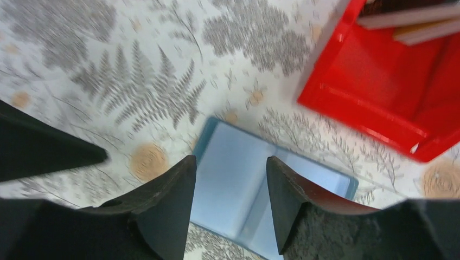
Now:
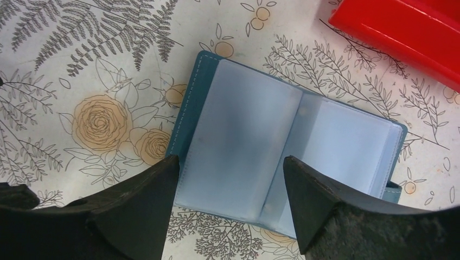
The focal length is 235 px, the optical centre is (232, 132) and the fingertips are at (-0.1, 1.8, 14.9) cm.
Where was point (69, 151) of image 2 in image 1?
[126, 179]
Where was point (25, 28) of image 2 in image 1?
[114, 103]
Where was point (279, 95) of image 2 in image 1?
[258, 148]
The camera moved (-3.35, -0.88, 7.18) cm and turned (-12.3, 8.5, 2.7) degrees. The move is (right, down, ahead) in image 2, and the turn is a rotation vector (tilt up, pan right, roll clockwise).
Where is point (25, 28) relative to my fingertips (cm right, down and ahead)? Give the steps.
In image 1: (114, 103)
Lens distortion: small
With the camera's turn undone = (114, 103) rotated by (12.3, -8.5, -2.7) degrees = (56, 51)
Parallax in x = 56 - 25 = 31 px
Pixels from centre = 56 - 232 = -176 px
Depth = (focal length · move right - pixels from centre · move ahead) / parallax = (235 · (-3.35) - (-176) · 7.18) / 31 = (-787.25 - (-1263.68)) / 31 = 476.43 / 31 = 15.4 cm
Right of the camera ≈ -13.7 cm
Down from the camera ≈ -6.9 cm
Offset = (right, down, depth) - fingertips = (-13.7, -6.9, 15.4) - (-0.1, 1.8, 14.9) = (-13.6, -8.7, 0.5) cm
Between the fingers? no
